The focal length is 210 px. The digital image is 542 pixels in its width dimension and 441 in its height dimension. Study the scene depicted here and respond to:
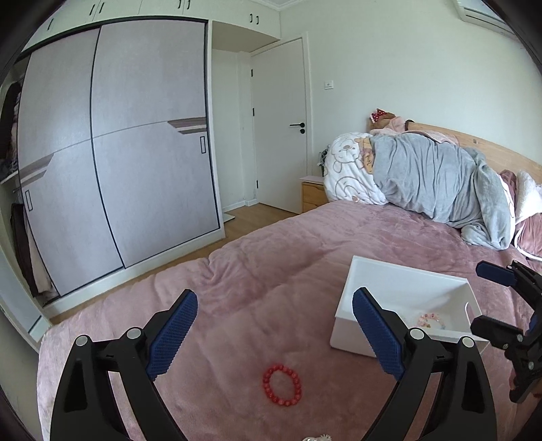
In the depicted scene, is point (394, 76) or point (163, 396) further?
point (394, 76)

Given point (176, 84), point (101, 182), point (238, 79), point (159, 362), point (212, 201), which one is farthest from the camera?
point (238, 79)

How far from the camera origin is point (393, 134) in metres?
0.984

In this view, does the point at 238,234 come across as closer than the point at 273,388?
No

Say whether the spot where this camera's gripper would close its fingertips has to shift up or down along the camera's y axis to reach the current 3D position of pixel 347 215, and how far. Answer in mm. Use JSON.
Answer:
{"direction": "up", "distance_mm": 110}

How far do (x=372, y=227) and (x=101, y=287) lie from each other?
70.97 inches

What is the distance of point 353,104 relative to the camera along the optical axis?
143.3 centimetres

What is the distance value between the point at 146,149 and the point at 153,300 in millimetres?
1247

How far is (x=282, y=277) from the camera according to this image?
0.486m

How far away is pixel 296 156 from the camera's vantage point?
6.920 feet

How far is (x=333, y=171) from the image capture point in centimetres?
102.6

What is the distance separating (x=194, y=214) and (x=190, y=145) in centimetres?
57.0

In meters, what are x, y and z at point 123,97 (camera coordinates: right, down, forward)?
(-1.009, -0.921, 0.901)

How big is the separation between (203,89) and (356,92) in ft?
4.148

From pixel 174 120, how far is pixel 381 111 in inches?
61.87

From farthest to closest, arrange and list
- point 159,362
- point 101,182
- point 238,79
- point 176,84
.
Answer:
point 238,79, point 176,84, point 101,182, point 159,362

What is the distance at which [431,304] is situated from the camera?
0.350 meters

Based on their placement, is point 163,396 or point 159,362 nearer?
point 159,362

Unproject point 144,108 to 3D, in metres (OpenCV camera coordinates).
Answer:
(-0.893, -0.877, 1.047)

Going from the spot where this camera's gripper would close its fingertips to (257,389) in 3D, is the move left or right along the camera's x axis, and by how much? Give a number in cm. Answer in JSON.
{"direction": "left", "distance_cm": 2.3}

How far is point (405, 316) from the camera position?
1.188 feet

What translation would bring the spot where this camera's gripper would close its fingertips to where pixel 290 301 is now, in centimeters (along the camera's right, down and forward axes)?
(3.6, 10.6, 28.8)

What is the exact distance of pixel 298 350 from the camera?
315 millimetres

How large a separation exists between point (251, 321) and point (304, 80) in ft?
7.043

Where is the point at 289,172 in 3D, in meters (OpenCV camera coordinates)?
(0.189, -0.688, 2.257)

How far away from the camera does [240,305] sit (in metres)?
0.408

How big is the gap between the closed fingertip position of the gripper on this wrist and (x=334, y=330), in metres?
0.234
